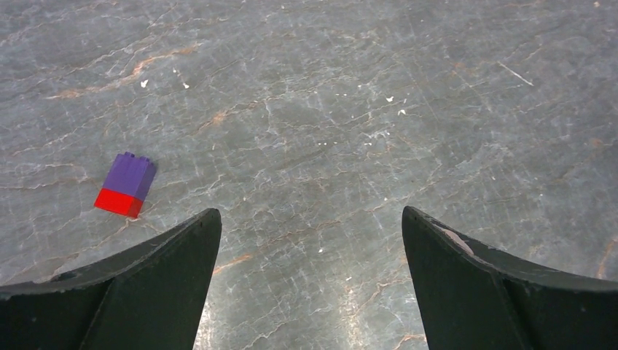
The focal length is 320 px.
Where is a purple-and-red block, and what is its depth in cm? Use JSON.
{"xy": [130, 178], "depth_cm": 31.4}
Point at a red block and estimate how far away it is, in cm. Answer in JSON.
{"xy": [114, 202], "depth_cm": 30.6}
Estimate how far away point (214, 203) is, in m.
0.355
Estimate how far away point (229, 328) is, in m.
0.328
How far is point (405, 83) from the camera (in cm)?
44.8
